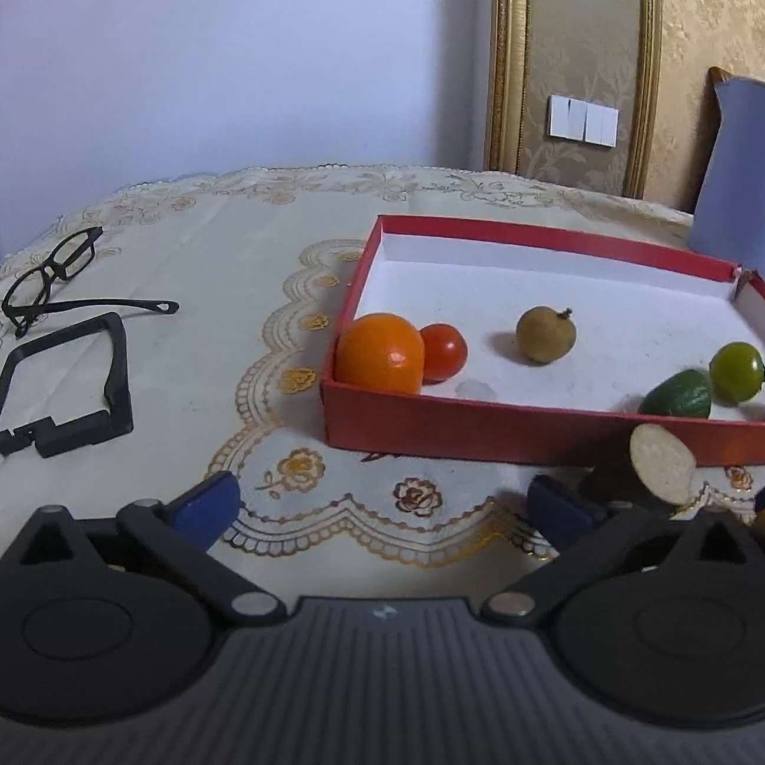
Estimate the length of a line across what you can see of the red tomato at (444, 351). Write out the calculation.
Actual size ≈ 2.5 cm
Opposite edges: (442, 323), (446, 379)
Size in pixels = √((446 - 442)² + (379 - 323)²) = 56 px
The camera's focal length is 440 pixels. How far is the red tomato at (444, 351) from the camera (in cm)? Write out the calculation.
Distance from the camera = focal length × actual size / size in pixels = 440 × 2.5 / 56 = 19.6 cm
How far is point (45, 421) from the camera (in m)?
0.162
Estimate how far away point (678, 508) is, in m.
0.115
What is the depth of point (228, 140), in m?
0.756
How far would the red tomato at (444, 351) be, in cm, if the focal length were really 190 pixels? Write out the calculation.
Distance from the camera = focal length × actual size / size in pixels = 190 × 2.5 / 56 = 8.5 cm
